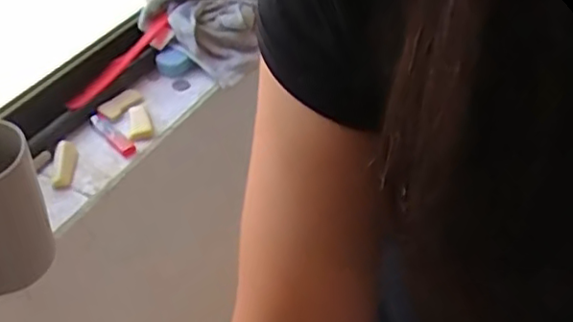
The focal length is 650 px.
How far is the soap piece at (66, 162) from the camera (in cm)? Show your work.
Opposite edges: (68, 140), (61, 189)
True span: about 6.0 cm
Span in the image = sqrt((68 - 61)^2 + (189 - 140)^2) = 49 px
Depth = focal length * true span / span in the image = 650 * 6.0 / 49 = 79.6 cm
